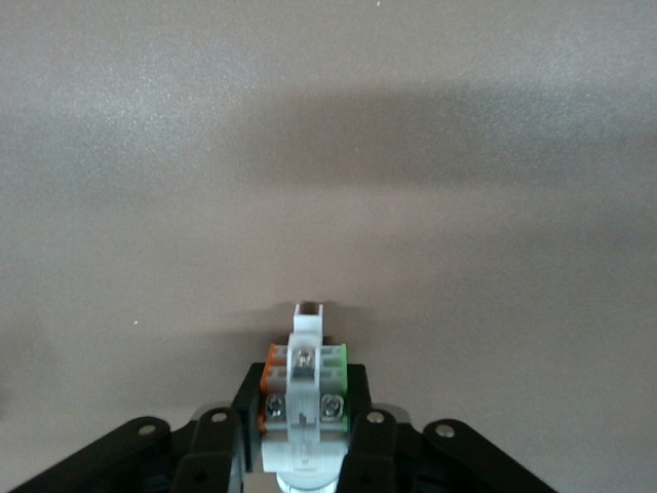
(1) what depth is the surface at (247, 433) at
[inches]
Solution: around 4.9 inches
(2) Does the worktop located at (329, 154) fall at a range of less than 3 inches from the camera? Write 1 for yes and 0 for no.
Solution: 0
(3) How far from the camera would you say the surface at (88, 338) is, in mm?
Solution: around 162 millimeters
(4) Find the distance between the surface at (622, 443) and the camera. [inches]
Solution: around 7.2 inches
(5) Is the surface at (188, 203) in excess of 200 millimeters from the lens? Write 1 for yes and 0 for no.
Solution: 0
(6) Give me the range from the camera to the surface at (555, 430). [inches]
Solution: around 7.1 inches
